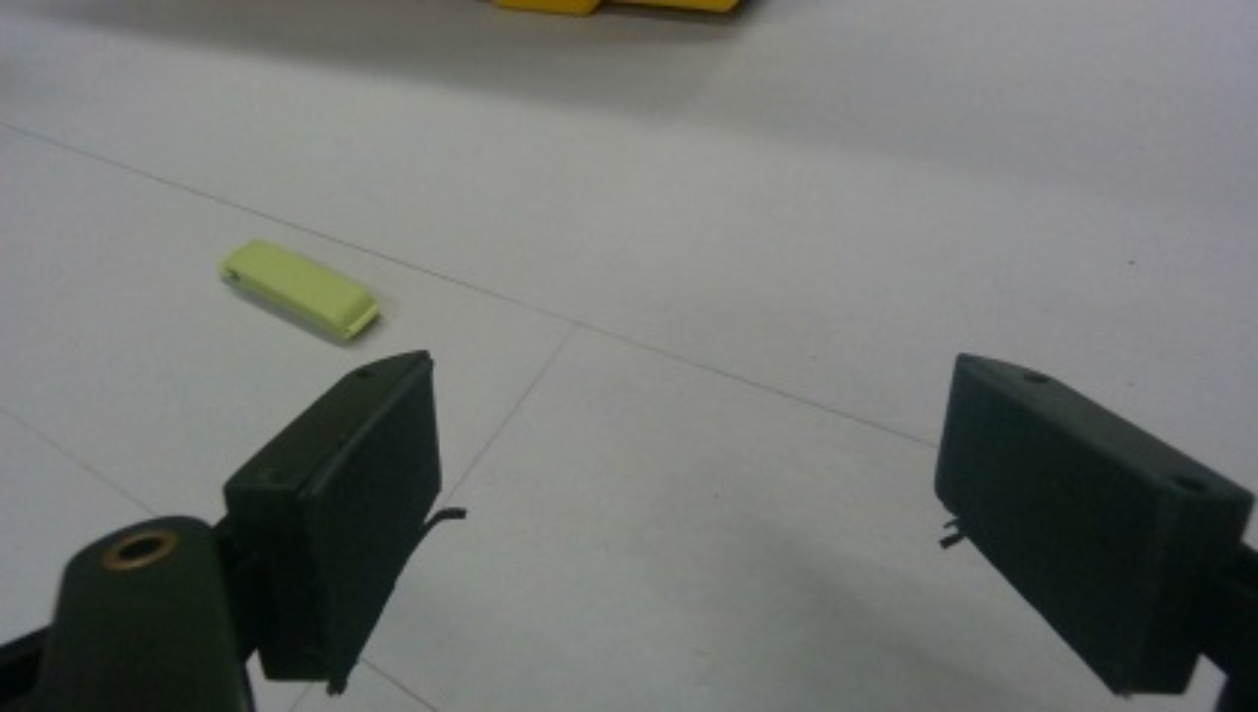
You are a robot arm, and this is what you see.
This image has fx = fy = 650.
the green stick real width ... 17 millimeters
